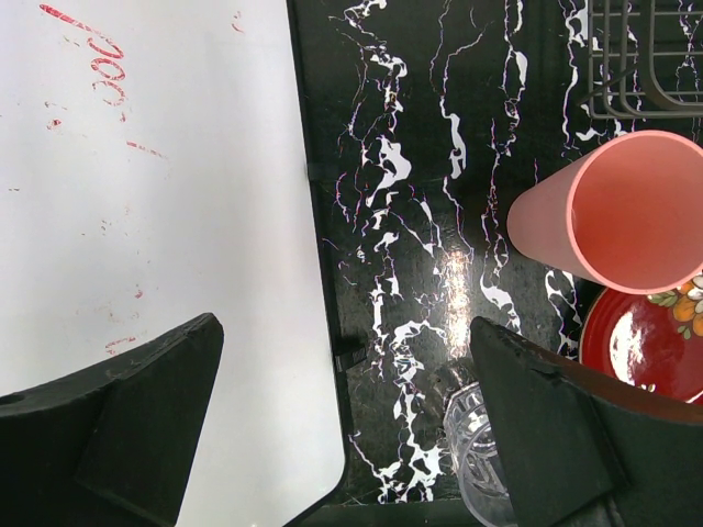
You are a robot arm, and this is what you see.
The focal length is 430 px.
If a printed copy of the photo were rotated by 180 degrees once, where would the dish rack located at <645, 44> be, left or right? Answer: left
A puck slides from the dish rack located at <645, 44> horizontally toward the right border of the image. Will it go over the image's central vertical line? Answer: no
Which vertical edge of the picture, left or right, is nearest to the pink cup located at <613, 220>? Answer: right
